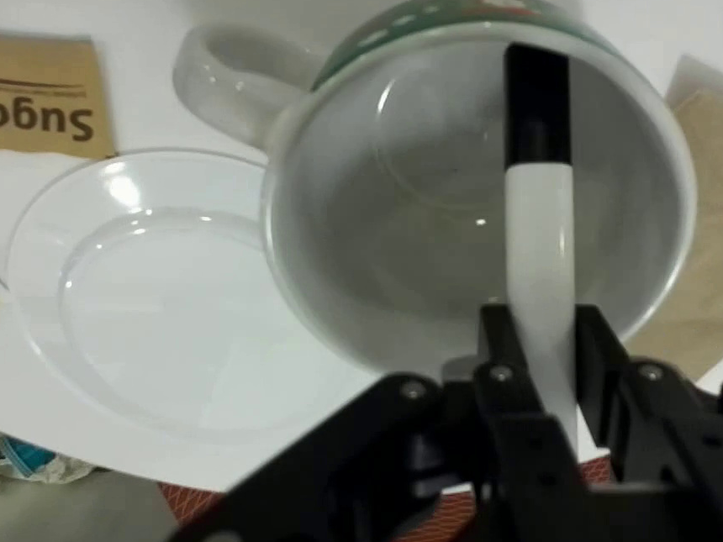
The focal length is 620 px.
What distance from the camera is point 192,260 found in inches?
10.96

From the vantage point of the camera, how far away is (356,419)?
111 millimetres

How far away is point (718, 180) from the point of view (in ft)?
0.779

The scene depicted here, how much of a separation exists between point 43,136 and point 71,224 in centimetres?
4.0

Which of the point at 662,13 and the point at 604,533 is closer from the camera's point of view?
the point at 604,533

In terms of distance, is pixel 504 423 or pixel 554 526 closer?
pixel 554 526

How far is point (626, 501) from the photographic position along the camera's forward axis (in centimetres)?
8.9

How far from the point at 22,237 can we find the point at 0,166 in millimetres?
32

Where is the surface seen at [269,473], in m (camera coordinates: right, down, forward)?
(-0.014, 0.032, 0.098)

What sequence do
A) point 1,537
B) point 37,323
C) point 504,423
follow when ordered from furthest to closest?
point 1,537 > point 37,323 > point 504,423

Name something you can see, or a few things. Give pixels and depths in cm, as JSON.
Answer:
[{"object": "marker", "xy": [539, 227], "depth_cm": 15.2}]

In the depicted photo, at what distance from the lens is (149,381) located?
0.323m

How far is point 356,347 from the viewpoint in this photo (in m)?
0.191

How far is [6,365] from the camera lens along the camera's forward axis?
1.083 ft

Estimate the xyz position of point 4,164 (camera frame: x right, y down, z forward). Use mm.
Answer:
(-140, -42, 261)

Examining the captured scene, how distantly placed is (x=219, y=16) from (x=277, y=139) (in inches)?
3.69

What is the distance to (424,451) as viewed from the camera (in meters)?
0.117

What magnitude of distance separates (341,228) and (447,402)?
98mm
